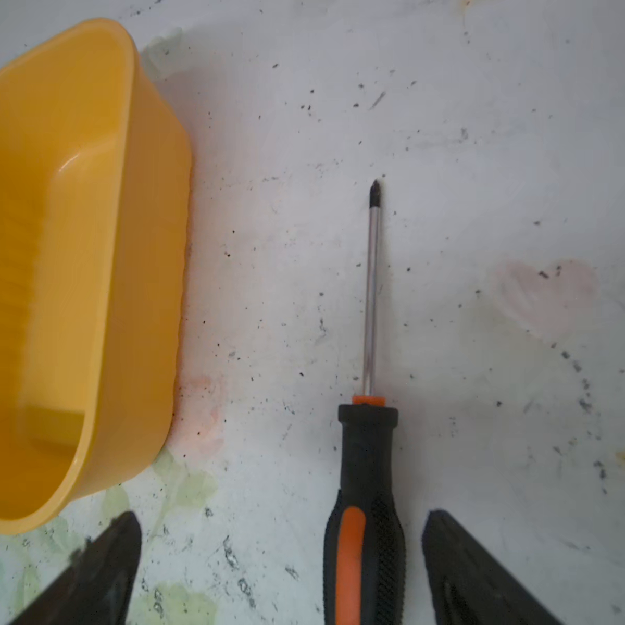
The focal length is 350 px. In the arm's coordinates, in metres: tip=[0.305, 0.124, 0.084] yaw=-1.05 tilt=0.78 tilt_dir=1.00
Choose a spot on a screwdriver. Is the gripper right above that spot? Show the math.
Screwdriver: pixel (363, 535)
Spot straight below the gripper: (337, 482)
Gap right in the image ~ 0.010 m
Gap up in the image ~ -0.016 m
Image right, in the arm's axes = (cos(yaw), sin(yaw)) = (cos(-1.05), sin(-1.05)) = (0.498, -0.867)
Image up, in the arm's axes = (-sin(yaw), cos(yaw)) = (0.867, 0.498)
Move = gap right * image right + gap up * image up = 0.010 * (0.498, -0.867) + (-0.016) * (0.867, 0.498) = (-0.009, -0.017) m
Goal = tip + move = (0.305, 0.124) + (-0.009, -0.017) = (0.296, 0.107) m
Length of the move = sqrt((-0.009)**2 + (-0.017)**2) = 0.019 m
Lined up (within 0.02 m)? 0.019 < 0.02, so yes
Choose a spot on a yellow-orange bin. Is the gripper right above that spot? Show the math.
Yellow-orange bin: pixel (37, 383)
Spot straight below the gripper: (337, 482)
Gap right in the image ~ -0.218 m
Gap up in the image ~ 0.044 m
Image right, in the arm's axes = (cos(yaw), sin(yaw)) = (cos(-1.05), sin(-1.05)) = (0.498, -0.867)
Image up, in the arm's axes = (-sin(yaw), cos(yaw)) = (0.867, 0.498)
Move = gap right * image right + gap up * image up = -0.218 * (0.498, -0.867) + 0.044 * (0.867, 0.498) = (-0.070, 0.211) m
Goal = tip + move = (0.305, 0.124) + (-0.070, 0.211) = (0.235, 0.335) m
Length of the move = sqrt((-0.070)**2 + 0.211**2) = 0.222 m
Lined up (within 0.02 m)? 0.222 >= 0.02, so no
